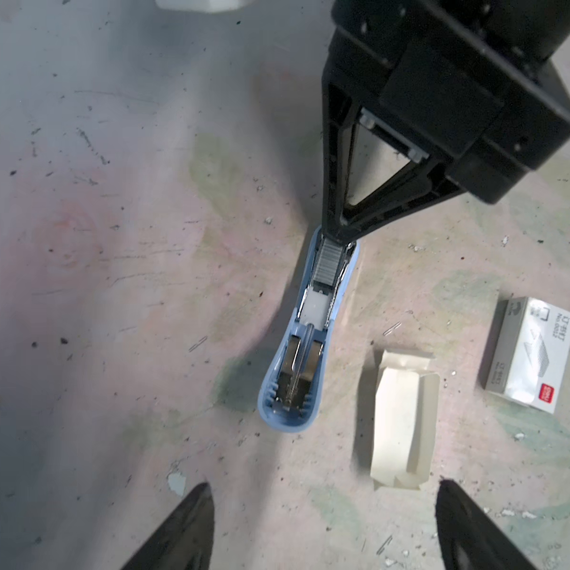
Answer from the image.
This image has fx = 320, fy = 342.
(1) Is the empty cream cardboard tray at (404, 419)'s pixel x-coordinate less than half the image width?
A) yes B) no
Solution: B
(2) Which way, right or left, is the wrong direction to pan the camera to centre the grey staple box at (528, 353)?
A) right B) left
Solution: B
